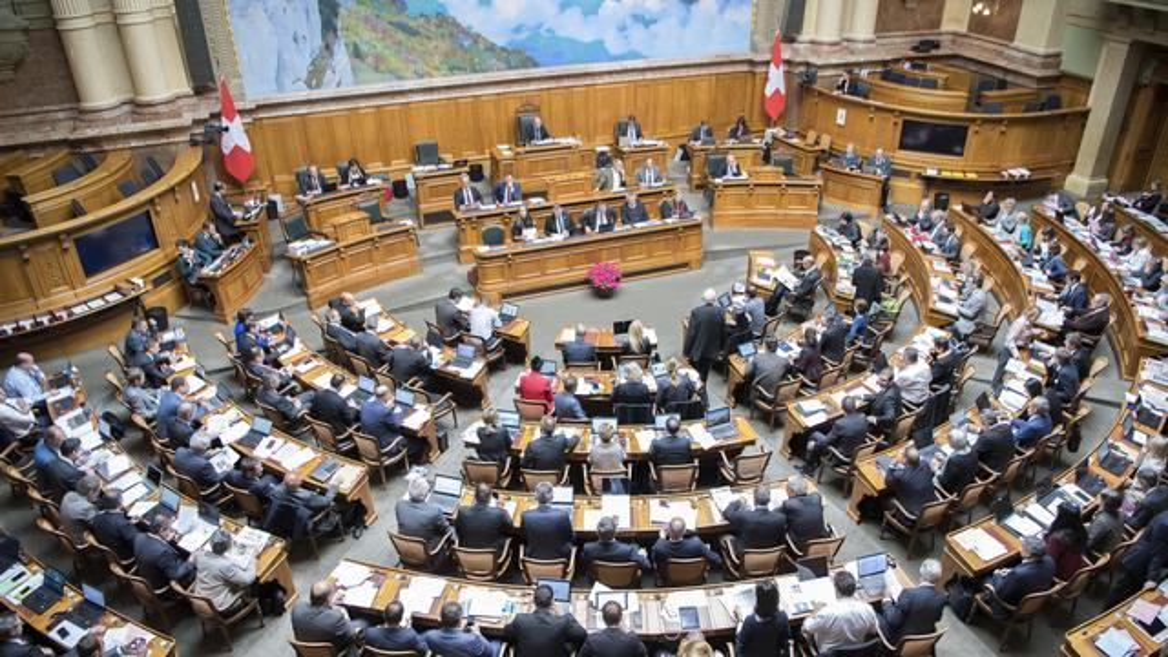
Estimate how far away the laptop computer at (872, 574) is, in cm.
754.3
